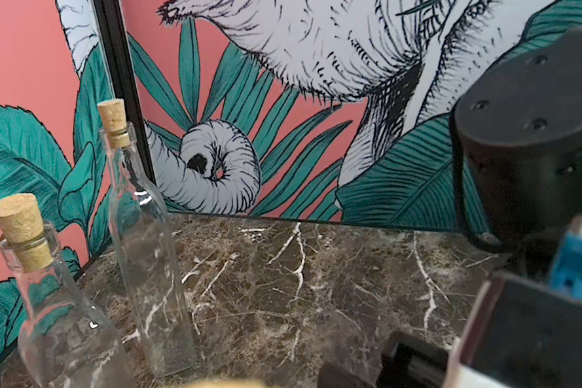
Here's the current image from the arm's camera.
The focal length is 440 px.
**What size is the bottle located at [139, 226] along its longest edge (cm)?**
Roughly 26.9cm.

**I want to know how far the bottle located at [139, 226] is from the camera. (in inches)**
Roughly 15.9in.

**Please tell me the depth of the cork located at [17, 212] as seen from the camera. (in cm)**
Roughly 22.6cm.

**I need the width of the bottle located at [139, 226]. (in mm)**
Roughly 56mm.

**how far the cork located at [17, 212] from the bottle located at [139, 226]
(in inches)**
Roughly 7.1in.

